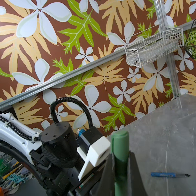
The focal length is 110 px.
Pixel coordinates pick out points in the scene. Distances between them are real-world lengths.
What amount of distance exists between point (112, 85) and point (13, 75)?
1.613ft

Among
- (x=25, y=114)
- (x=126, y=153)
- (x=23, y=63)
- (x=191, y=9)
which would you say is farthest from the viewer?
(x=25, y=114)

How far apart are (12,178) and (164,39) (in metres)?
1.152

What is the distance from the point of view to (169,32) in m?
0.547

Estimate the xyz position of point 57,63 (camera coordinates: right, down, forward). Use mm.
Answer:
(-199, -168, 618)

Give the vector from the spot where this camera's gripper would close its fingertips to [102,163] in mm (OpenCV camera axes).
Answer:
(-6, 74, 131)

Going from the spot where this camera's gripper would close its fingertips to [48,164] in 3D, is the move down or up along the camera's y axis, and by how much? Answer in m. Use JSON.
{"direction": "down", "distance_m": 0.096}

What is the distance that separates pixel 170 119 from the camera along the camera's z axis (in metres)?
0.534

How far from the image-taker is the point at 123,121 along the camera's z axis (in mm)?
750

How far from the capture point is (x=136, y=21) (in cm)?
60.1

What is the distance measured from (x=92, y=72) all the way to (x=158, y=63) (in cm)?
44.1

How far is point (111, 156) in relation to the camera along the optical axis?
86 mm

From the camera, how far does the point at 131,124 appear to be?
669mm

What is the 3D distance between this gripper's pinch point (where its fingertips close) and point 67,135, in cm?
17.2

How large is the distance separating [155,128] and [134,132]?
0.119 m

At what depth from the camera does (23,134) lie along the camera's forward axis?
349 millimetres

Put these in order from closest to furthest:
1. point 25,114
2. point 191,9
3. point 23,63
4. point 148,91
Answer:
point 191,9
point 23,63
point 25,114
point 148,91

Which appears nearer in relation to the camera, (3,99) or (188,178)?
(188,178)

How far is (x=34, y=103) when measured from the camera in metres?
0.656

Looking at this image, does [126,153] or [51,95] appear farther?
[51,95]

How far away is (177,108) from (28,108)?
0.828 metres

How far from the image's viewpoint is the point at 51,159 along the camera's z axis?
249 millimetres

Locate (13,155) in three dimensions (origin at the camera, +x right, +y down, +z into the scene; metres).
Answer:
(-0.277, 0.182, 0.432)

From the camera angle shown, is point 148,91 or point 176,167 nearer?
point 176,167

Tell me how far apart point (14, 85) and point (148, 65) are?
74.0 cm

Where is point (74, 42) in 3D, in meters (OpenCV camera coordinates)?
(-0.112, -0.269, 0.602)

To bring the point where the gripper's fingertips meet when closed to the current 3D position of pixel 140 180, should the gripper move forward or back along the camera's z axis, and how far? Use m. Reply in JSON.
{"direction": "back", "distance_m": 0.030}
